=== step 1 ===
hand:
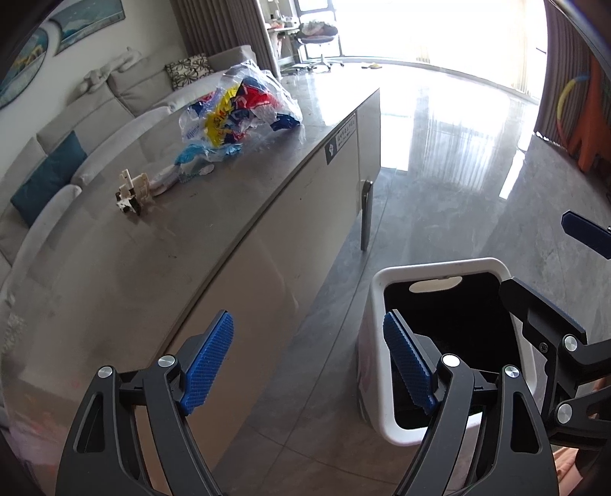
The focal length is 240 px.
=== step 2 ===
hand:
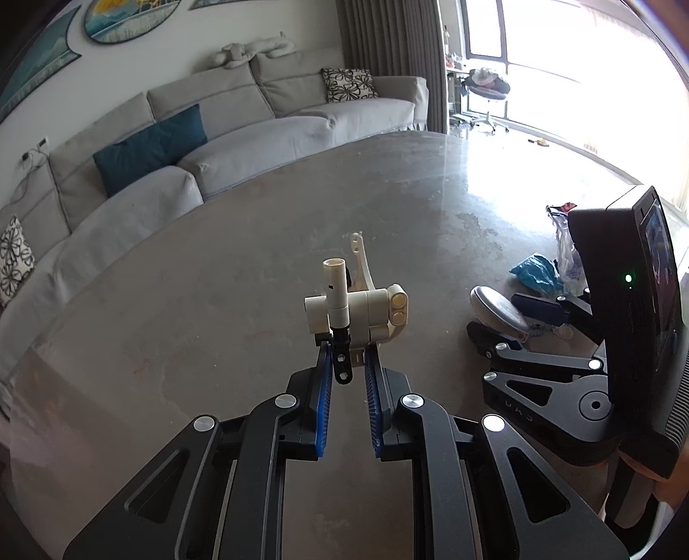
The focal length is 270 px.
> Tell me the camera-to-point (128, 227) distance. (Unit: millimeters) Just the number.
727
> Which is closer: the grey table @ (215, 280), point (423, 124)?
grey table @ (215, 280)
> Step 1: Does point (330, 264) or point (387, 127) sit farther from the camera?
point (387, 127)
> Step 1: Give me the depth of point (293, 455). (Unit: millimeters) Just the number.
367
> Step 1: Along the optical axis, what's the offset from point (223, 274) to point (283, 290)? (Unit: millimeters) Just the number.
107
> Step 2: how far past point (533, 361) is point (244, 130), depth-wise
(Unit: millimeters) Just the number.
1047
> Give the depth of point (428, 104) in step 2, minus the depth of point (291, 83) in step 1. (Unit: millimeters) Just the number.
1185
